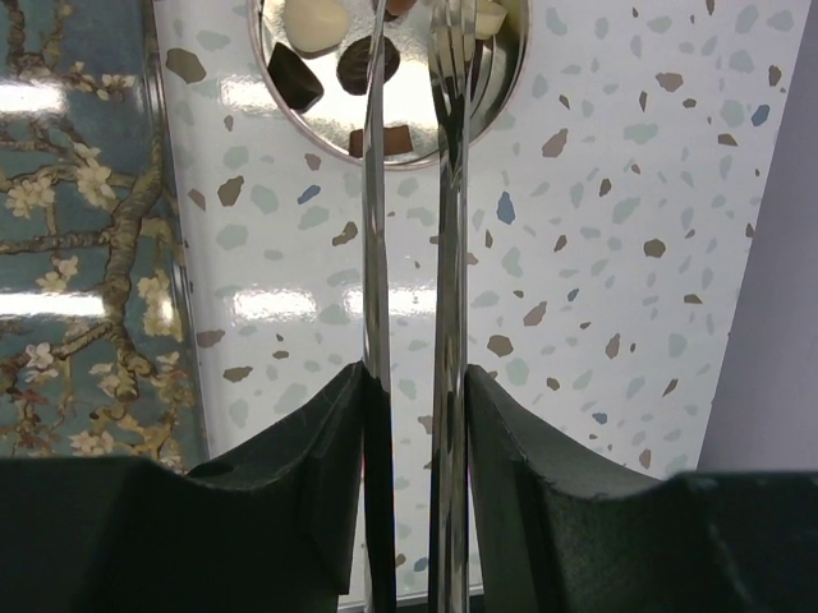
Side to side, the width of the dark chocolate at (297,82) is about 2.2 cm.
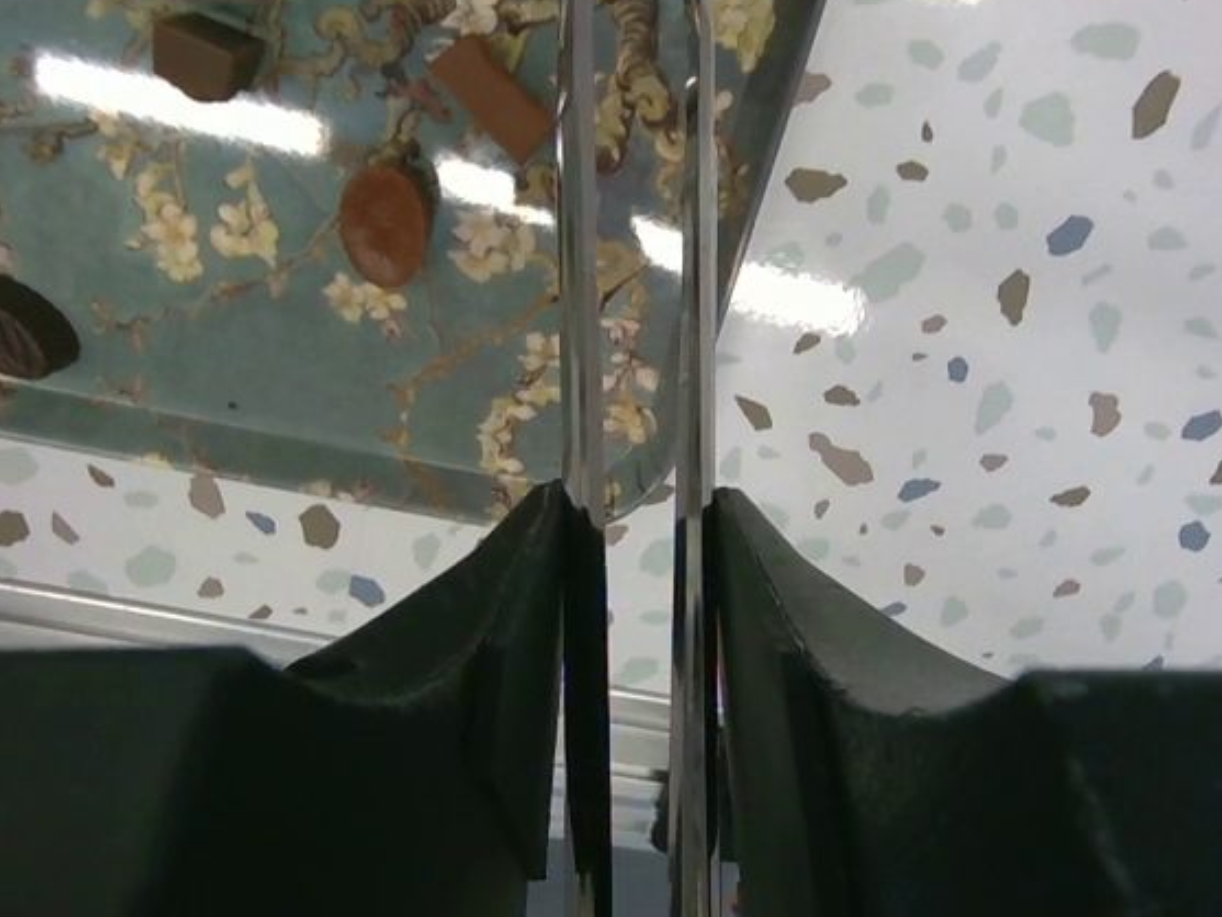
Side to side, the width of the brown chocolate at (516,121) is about 1.5 cm.
